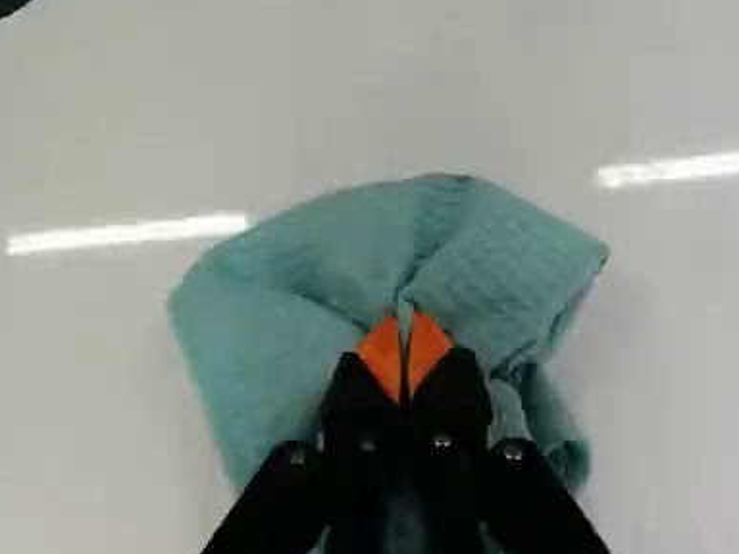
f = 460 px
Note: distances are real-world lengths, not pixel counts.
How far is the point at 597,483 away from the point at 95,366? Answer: roughly 24.2 cm
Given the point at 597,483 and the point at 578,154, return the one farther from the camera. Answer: the point at 578,154
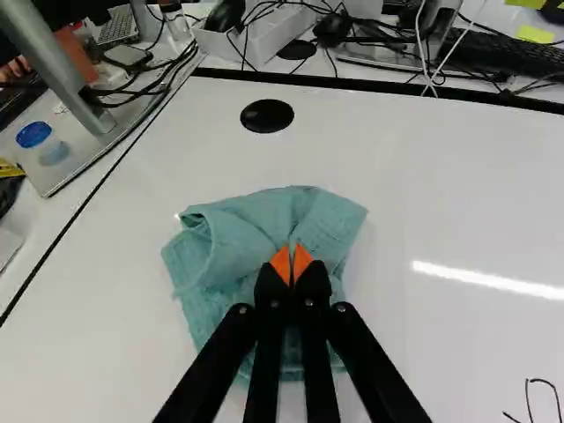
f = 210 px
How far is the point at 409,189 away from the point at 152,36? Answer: roughly 79.1 cm
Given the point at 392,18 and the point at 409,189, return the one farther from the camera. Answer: the point at 392,18
